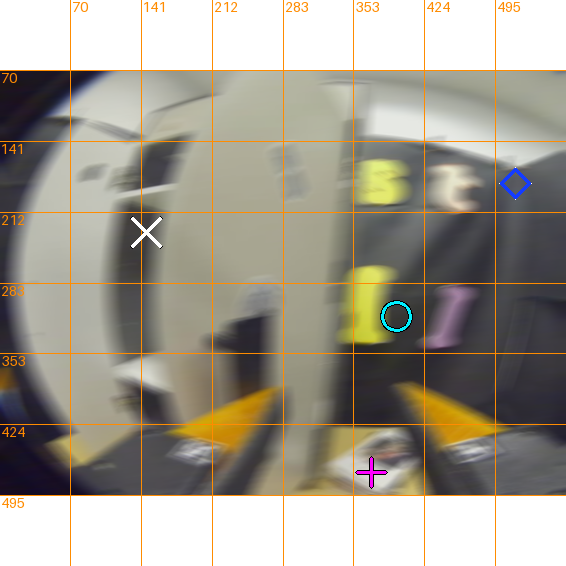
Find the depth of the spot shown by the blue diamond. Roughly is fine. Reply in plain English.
Roughly 59 centimetres from the viewpoint.
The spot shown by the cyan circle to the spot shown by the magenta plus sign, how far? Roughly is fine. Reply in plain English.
Somewhere around 64 centimetres.
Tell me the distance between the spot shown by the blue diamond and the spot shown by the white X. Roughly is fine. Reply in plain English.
About 140 centimetres.
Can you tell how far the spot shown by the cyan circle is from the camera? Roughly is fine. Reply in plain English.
About 84 centimetres.
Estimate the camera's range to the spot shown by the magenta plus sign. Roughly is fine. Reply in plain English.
Its depth is about 40 centimetres.
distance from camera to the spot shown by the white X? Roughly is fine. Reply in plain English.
I'd estimate 55 centimetres.
